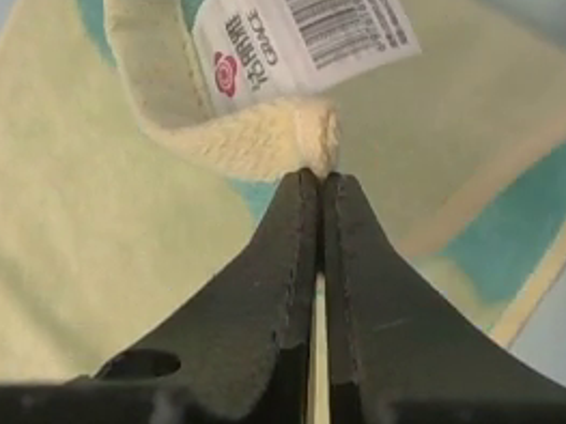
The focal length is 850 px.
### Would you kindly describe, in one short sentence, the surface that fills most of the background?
Most of the background is soft fabric in pale yellow and teal, with a plain light-coloured surface showing at the edges.

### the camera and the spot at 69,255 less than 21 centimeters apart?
no

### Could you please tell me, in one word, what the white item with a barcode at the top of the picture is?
Label

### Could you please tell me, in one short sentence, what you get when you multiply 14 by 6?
Multiplying 14 by 6 gives 84.

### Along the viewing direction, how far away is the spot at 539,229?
roughly 23.4 centimeters

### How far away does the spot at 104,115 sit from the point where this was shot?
roughly 33.2 centimeters

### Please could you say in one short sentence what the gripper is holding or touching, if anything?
The gripper's tips are pinching a pale yellow fabric edge or loop.

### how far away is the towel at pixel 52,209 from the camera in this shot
roughly 33.5 centimeters

